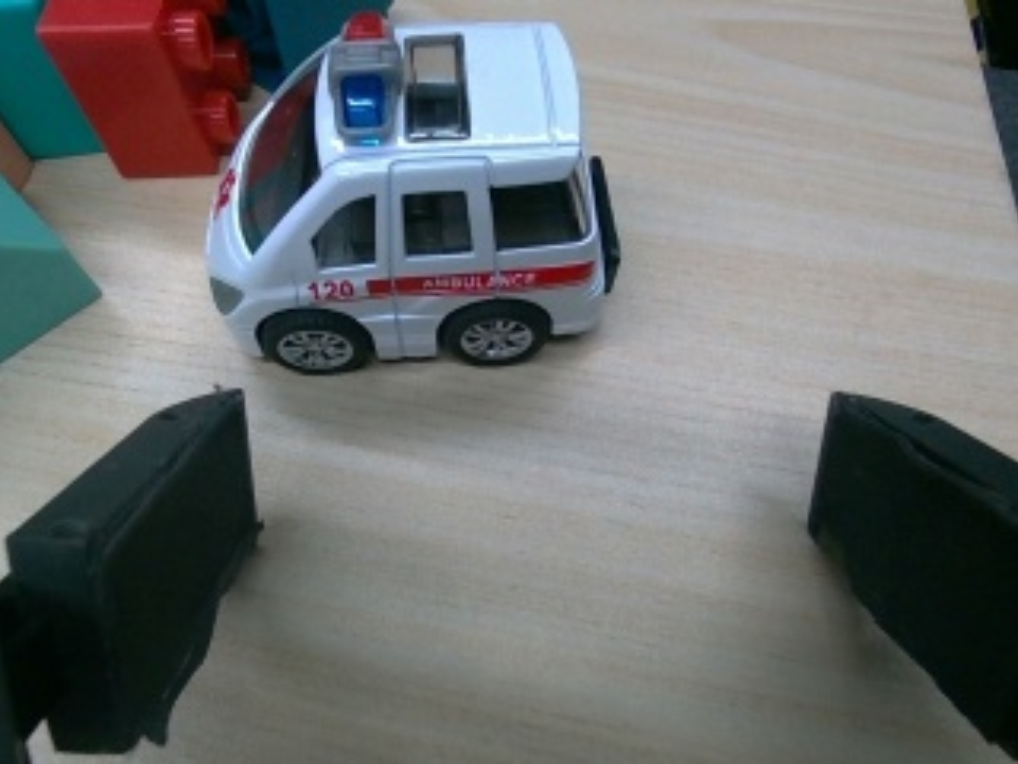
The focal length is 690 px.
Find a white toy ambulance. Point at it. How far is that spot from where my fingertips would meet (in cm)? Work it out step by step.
Where the fingertips would meet: pixel (524, 421), depth: about 11.2 cm
White toy ambulance: pixel (418, 192), depth: about 8.9 cm
Forward = object depth - fingertip depth = 8.9 - 11.2 = -2.3 cm
Right of the fingertips: about -1.5 cm
Down from the fingertips: about -3.1 cm
Total distance = sqrt(forward^2 + right^2 + down^2) = sqrt((-2.3)^2 + (-1.5)^2 + (-3.1)^2) = 4.1 cm
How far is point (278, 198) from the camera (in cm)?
9.5
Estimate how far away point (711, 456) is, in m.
0.11
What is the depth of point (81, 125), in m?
0.13
